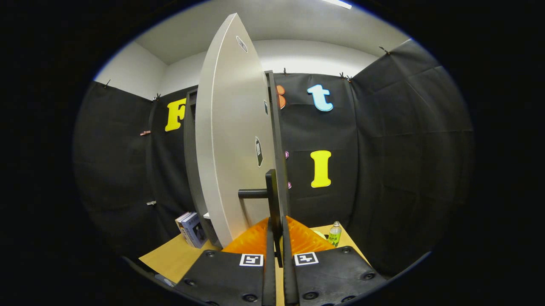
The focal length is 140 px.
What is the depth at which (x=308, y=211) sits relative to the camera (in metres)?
1.02

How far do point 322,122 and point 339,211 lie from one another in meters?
0.90

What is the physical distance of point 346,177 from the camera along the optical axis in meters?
1.04

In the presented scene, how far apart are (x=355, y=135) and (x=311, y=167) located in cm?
51.1

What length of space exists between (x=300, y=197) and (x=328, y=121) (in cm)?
73.6

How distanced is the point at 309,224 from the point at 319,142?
793 mm

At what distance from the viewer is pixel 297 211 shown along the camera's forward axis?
101.1 centimetres

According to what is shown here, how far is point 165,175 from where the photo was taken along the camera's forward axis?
83.9cm

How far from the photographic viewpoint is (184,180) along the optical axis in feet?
2.85

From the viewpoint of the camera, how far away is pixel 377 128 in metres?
0.81

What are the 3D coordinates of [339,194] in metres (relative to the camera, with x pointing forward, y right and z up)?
(1.033, 0.539, -0.382)

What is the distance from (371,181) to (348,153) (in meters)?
0.34

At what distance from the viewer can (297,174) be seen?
3.358 feet

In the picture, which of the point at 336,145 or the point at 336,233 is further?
the point at 336,145

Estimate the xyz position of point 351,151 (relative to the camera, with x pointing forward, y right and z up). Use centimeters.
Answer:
(103.9, 63.4, 4.1)

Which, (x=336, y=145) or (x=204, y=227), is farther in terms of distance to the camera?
(x=336, y=145)

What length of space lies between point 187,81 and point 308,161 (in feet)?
4.76

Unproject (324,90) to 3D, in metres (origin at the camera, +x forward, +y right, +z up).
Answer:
(1.027, 0.420, 0.658)

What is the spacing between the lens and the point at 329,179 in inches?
40.70

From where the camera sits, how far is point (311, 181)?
1.03 m

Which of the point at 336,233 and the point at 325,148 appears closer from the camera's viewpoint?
the point at 336,233
